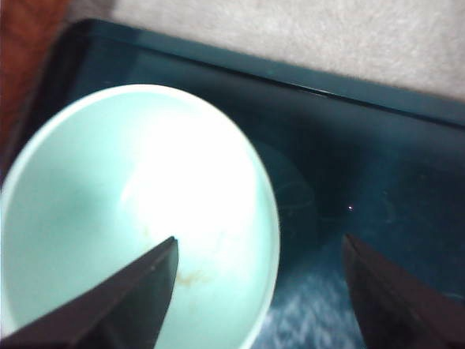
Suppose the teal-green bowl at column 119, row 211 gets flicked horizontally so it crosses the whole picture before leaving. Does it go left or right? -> right
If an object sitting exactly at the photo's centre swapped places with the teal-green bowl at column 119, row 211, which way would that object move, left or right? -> left
